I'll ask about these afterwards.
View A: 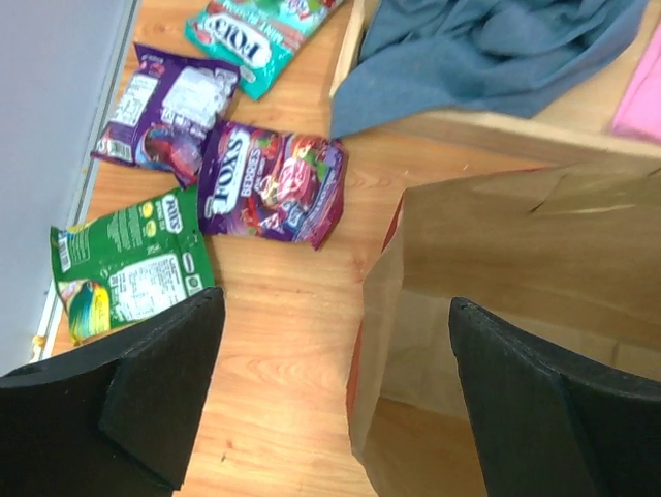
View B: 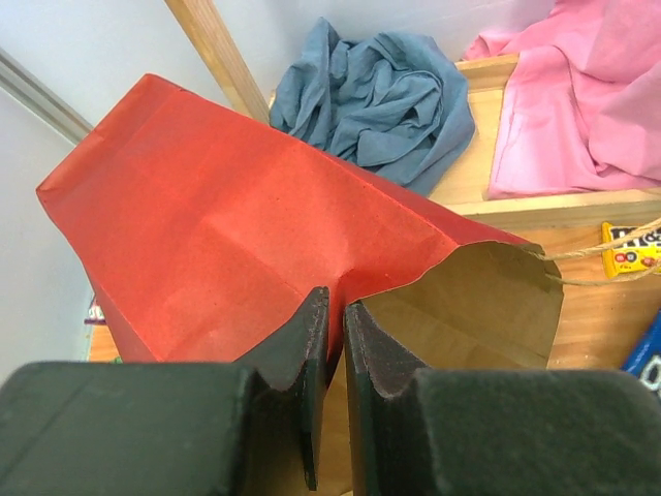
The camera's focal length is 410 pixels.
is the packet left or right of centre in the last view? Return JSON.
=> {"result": "right"}
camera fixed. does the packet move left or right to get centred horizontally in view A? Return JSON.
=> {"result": "right"}
